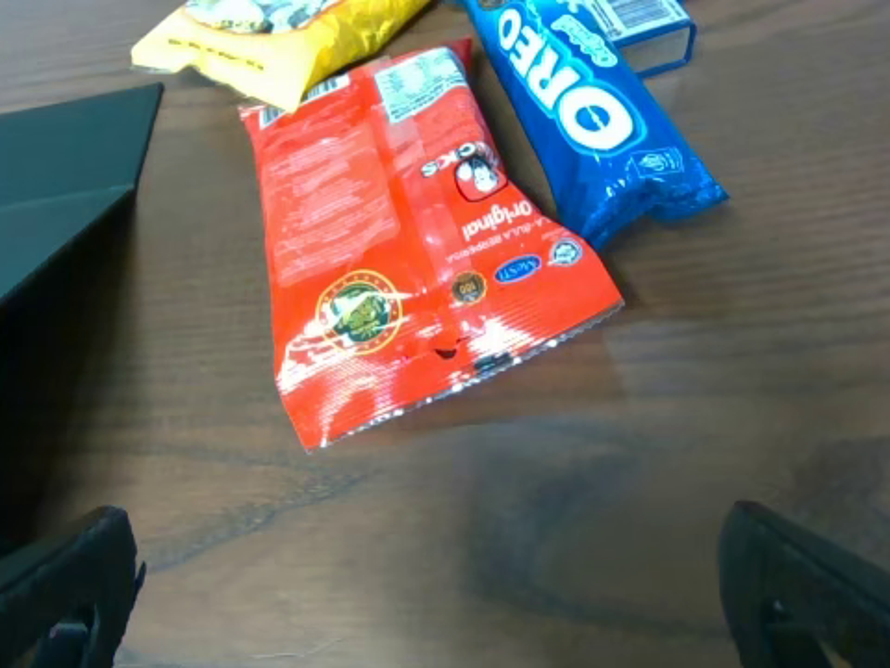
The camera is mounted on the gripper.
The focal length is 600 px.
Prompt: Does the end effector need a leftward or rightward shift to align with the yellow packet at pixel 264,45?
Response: The answer is left.

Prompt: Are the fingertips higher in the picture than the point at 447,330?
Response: No.

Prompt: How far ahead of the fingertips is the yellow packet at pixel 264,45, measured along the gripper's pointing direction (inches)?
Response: 8.4 in along the approach axis.

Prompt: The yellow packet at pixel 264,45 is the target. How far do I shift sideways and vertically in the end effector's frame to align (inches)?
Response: It's 2.6 in to the left and 3.0 in up.

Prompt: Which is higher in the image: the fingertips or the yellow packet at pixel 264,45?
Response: In the image, the yellow packet at pixel 264,45 appears higher than the fingertips.

